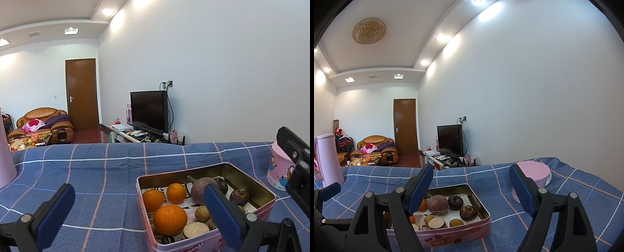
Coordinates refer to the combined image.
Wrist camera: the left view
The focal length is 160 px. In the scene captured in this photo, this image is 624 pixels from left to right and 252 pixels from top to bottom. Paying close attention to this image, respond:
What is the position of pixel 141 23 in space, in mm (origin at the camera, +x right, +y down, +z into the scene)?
(-165, -1575, 1990)

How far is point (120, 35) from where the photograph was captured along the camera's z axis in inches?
102.57

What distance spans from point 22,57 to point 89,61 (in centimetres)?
202.8

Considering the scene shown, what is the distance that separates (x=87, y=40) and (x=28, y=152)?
15.065 feet

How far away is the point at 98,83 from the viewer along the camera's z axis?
13.529 feet

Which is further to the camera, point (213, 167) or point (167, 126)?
point (167, 126)

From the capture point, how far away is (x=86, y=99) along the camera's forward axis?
4.00 meters

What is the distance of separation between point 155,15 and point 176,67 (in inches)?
34.43

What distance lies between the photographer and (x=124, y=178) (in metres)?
0.31

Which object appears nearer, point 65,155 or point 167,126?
point 65,155

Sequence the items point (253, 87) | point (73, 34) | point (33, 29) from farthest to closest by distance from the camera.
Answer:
point (73, 34)
point (33, 29)
point (253, 87)

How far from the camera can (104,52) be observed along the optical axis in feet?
11.53

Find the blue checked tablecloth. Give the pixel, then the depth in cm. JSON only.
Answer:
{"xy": [105, 175], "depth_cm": 31.0}

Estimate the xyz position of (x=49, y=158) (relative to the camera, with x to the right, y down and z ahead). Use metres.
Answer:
(-0.269, 0.079, 0.325)

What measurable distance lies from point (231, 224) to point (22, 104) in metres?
4.56

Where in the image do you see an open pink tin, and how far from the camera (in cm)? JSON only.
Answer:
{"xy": [193, 249], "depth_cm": 12.7}

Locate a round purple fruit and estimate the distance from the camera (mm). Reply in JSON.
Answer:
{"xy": [198, 189], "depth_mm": 227}

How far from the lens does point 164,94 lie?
1573mm

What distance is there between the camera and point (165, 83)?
174.2 cm

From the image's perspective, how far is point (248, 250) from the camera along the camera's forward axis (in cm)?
3.8
